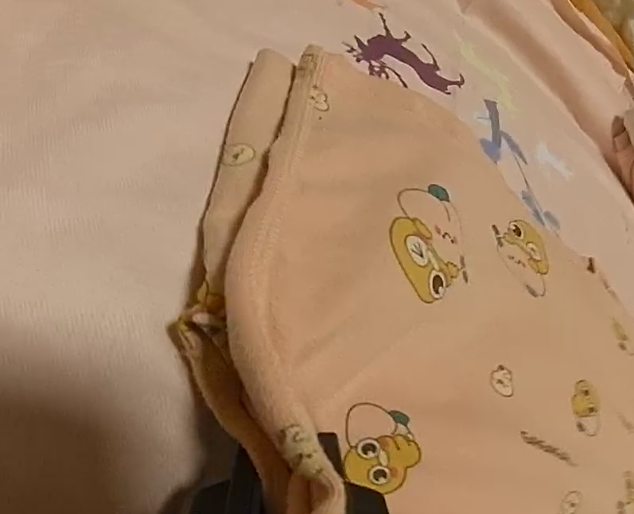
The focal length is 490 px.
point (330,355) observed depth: 0.123 m.
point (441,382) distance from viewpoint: 0.146 m.
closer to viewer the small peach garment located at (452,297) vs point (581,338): The small peach garment located at (452,297).
